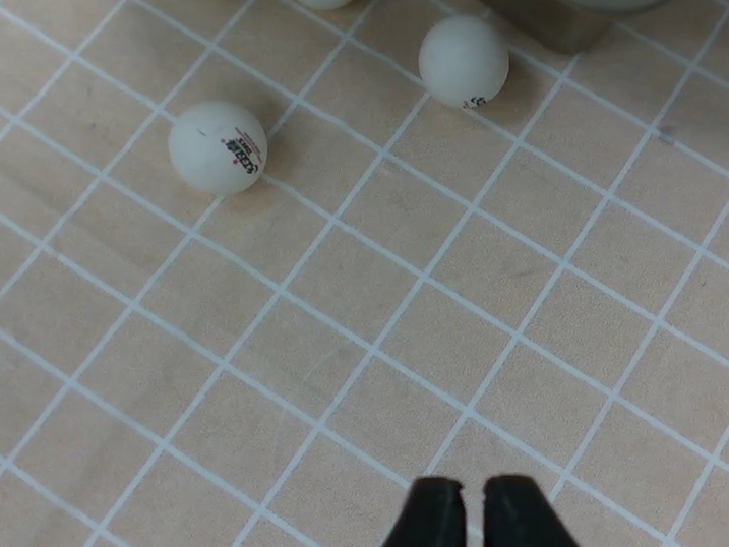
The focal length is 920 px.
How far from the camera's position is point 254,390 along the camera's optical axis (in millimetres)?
386

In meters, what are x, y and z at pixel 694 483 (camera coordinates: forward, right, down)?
(0.366, 0.135, 0.086)

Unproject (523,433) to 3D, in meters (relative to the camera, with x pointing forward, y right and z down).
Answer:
(0.376, 0.066, 0.066)

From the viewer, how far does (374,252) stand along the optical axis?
404 mm

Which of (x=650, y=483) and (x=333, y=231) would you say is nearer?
(x=650, y=483)

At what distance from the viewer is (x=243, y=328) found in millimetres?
395

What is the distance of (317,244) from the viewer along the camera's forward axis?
406 millimetres

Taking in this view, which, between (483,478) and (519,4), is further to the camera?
(519,4)

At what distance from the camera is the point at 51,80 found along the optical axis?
43.6cm

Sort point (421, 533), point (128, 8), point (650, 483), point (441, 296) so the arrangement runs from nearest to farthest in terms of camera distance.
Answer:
point (421, 533) < point (650, 483) < point (441, 296) < point (128, 8)

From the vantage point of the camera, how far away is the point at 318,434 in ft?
1.243

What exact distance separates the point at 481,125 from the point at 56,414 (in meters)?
0.221

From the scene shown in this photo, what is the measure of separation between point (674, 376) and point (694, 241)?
6.3 cm

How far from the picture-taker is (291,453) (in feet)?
1.236

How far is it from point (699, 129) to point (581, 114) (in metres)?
0.055

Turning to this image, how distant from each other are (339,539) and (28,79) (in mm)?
249

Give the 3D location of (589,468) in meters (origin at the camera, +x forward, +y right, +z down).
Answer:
(0.370, 0.092, 0.080)

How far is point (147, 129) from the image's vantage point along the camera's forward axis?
0.426 metres

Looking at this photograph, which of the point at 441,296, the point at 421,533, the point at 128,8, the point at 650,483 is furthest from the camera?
the point at 128,8

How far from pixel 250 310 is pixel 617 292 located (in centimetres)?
15.8

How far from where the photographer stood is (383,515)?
36.7 centimetres

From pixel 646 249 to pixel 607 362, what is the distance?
5.5cm

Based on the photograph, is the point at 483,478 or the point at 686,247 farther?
the point at 686,247
